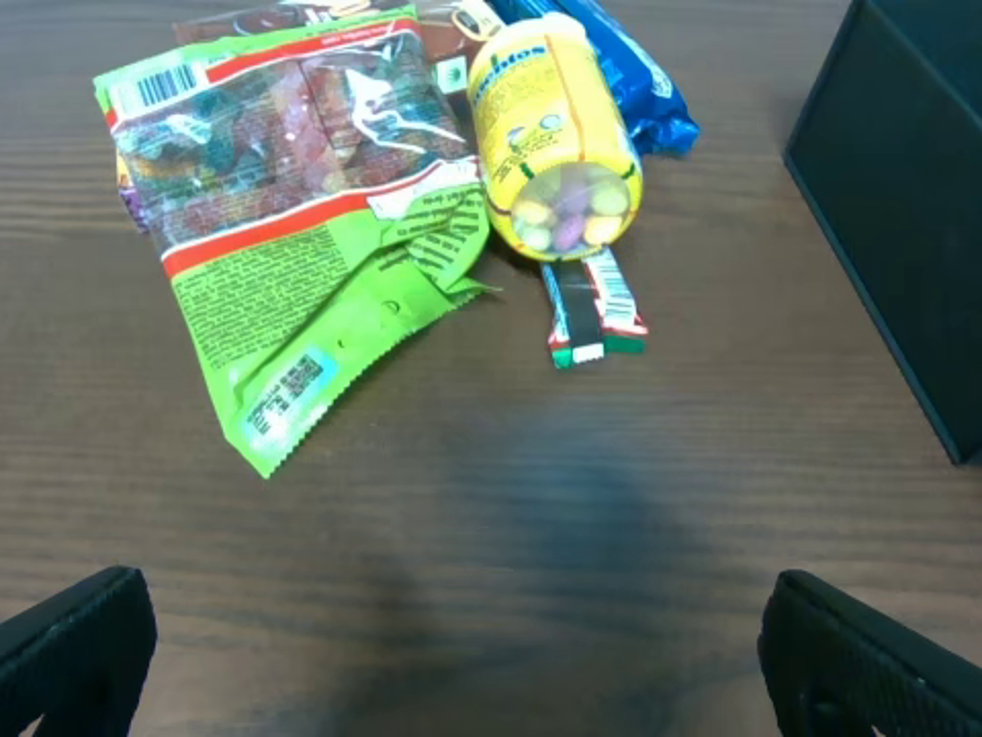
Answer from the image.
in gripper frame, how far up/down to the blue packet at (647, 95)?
The up/down offset of the blue packet at (647, 95) from the tool axis, in the gripper frame, is 5.1 cm up.
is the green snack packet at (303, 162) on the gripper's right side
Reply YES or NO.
NO.
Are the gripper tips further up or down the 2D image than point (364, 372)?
In the 2D image, the gripper tips appear further down.
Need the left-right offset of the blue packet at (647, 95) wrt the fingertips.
I'd say 9.1 cm right.
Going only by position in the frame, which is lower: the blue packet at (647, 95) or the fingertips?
The fingertips are lower in the frame.
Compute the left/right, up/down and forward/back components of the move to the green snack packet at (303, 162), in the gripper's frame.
You'd move 5.7 cm left, 3.1 cm up and 19.5 cm forward.
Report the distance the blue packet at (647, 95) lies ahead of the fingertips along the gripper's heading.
The blue packet at (647, 95) is 26.1 cm ahead.
